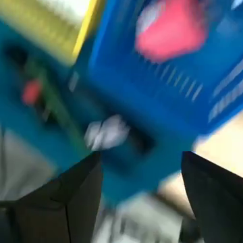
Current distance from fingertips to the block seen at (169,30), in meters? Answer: 0.104m
